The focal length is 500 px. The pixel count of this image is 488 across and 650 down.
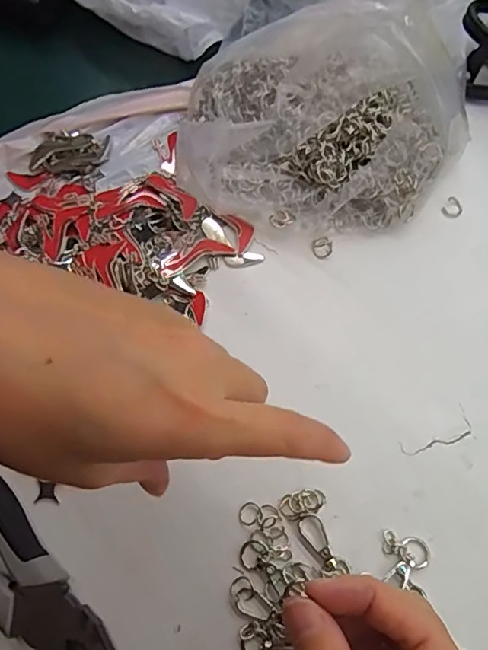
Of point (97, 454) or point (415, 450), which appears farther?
point (415, 450)

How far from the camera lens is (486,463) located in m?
0.262

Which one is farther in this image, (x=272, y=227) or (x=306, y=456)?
(x=272, y=227)

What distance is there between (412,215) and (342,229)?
43mm

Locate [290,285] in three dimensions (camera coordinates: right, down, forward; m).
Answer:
(0.029, -0.024, 0.321)

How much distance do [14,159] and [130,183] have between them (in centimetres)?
8.2

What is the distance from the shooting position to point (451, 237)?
32.3 cm

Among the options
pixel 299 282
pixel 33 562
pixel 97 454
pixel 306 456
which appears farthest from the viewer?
pixel 299 282

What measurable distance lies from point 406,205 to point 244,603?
0.816 feet

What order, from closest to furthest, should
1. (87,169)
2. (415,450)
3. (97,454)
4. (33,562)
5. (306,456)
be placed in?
(97,454) → (306,456) → (33,562) → (415,450) → (87,169)

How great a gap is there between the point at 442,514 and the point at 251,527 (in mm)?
102

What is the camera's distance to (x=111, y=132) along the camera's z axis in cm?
37.9

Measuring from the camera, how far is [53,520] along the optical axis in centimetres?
26.6

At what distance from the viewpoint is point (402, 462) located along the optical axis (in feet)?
0.874

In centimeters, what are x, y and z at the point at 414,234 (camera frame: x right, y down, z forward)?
(10.8, -5.6, 32.4)

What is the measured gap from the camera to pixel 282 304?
31.4 centimetres

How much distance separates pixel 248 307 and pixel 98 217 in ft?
0.381

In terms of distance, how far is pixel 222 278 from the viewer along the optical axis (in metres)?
0.323

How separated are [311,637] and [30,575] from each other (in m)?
0.153

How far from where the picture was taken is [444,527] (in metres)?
0.249

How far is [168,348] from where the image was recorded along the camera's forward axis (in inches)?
6.50

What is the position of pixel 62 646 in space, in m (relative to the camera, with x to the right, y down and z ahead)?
(-0.087, 0.153, 0.226)

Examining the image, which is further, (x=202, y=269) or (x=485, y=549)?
(x=202, y=269)
